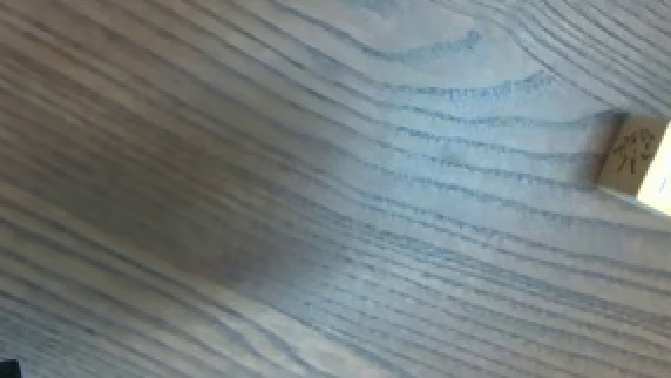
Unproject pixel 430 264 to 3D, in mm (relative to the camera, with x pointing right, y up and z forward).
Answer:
(35, -27, 282)

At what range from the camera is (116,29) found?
25.5 cm

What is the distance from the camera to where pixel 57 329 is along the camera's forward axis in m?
0.27

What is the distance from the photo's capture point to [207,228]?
0.27 metres

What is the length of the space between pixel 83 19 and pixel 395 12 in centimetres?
10.6

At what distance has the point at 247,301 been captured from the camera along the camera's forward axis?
275mm

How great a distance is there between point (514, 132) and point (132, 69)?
5.43 inches

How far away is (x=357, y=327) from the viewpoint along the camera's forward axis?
0.28 m

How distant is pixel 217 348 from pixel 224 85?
9.3cm

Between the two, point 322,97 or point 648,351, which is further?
point 648,351

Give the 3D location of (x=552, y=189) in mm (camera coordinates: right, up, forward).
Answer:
(82, 0, 285)

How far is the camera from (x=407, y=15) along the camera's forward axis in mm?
267

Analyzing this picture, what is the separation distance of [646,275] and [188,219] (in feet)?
0.58

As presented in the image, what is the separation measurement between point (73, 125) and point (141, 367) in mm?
87

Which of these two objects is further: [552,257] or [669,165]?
[552,257]

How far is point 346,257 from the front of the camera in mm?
277

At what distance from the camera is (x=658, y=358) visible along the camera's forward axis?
0.990 feet

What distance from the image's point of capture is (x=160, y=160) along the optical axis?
264 mm

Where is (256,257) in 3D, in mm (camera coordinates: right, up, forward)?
(-27, -24, 273)
